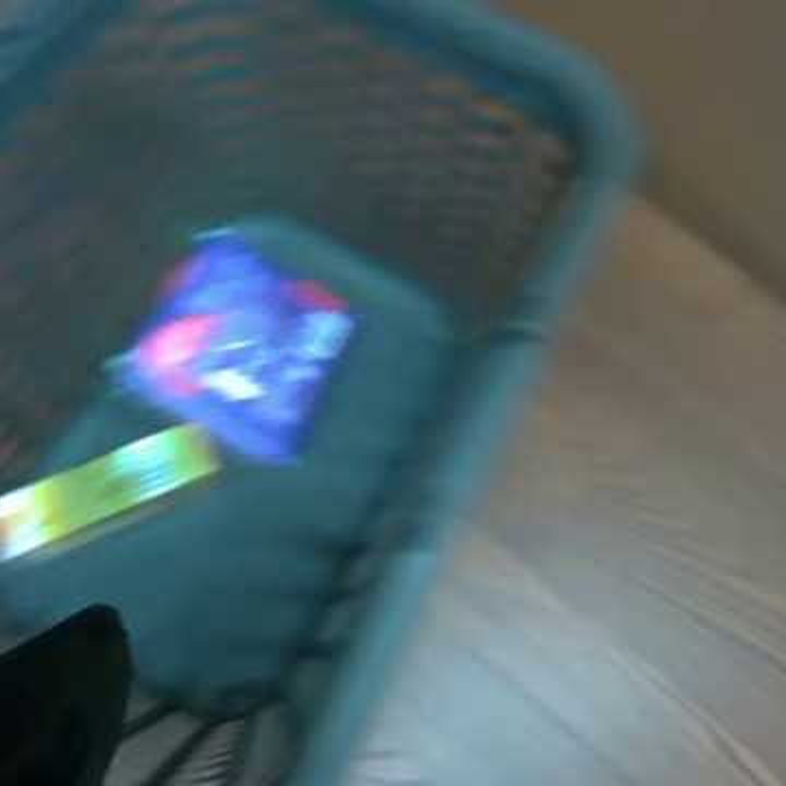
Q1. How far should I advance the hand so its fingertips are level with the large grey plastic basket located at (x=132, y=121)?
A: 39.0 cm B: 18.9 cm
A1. A: 39.0 cm

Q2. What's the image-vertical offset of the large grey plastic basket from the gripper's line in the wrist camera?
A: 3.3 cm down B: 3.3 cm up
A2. B: 3.3 cm up

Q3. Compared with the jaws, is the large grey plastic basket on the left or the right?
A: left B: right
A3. A: left

